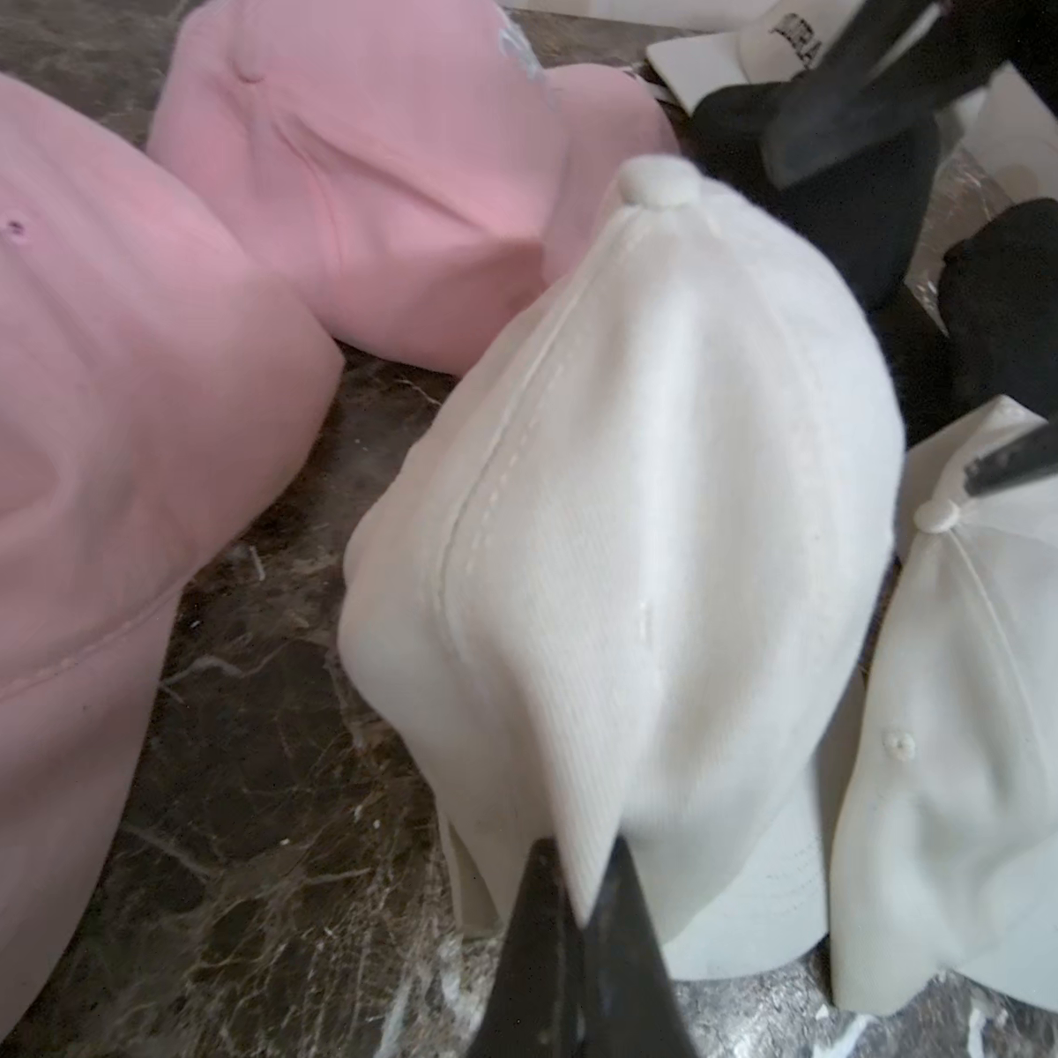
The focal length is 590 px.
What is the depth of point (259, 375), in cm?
18.3
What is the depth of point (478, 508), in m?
0.080
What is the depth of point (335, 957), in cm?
16.3
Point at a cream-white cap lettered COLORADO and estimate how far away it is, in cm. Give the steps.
Pixel: (621, 548)
Edges: (563, 866), (687, 162)
Span in the image = √((687 − 563)² + (866 − 162)²) = 715 px
Actual span ≈ 10.2 cm
Depth = focal length × actual span ÷ span in the image = 590 × 10.2 ÷ 715 = 8.4 cm
